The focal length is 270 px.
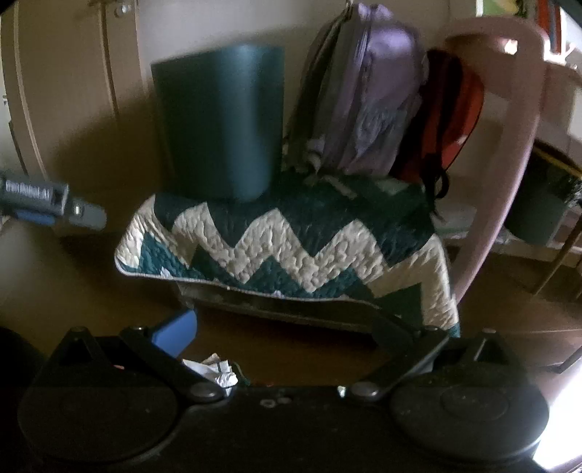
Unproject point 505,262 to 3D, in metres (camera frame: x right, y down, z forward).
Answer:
(0.949, 0.071, 0.886)

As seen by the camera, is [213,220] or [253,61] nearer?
[253,61]

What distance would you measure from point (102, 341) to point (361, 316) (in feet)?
1.982

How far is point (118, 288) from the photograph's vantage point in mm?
843

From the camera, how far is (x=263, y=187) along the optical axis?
1.712ft

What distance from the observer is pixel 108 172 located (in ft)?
2.971

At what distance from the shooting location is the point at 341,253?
461 mm

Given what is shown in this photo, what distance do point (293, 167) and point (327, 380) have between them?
0.524m

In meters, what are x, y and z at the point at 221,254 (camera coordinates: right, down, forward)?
(-0.122, 0.017, 0.513)

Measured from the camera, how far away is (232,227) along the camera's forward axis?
1.562ft

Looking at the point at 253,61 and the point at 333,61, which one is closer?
the point at 253,61

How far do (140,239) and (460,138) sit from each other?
718mm

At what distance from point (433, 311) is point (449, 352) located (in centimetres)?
45.4

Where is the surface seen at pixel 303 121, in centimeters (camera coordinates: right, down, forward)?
(4.2, -28.6, 58.1)

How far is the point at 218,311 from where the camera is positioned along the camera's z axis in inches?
30.77

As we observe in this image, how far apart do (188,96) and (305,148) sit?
10.22 inches

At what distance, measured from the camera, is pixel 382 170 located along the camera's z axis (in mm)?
546

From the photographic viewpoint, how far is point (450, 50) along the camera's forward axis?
1.524 ft

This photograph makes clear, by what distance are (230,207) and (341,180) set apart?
0.238m

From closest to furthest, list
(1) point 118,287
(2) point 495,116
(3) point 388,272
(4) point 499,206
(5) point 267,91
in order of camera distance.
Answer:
1. (4) point 499,206
2. (5) point 267,91
3. (3) point 388,272
4. (2) point 495,116
5. (1) point 118,287

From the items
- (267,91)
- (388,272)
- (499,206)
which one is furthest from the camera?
(388,272)

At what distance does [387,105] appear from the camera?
46.1 centimetres

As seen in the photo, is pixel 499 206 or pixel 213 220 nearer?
pixel 499 206
